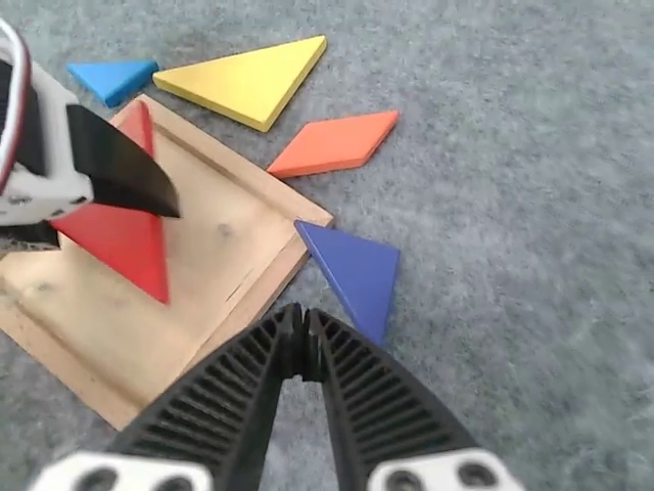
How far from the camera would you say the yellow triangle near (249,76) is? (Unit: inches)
9.9 in

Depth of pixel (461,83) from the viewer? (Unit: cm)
25.5 cm

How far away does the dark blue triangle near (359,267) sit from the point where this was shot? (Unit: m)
0.203 m

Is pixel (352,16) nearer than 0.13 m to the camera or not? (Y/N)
N

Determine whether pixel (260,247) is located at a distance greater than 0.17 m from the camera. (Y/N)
Y

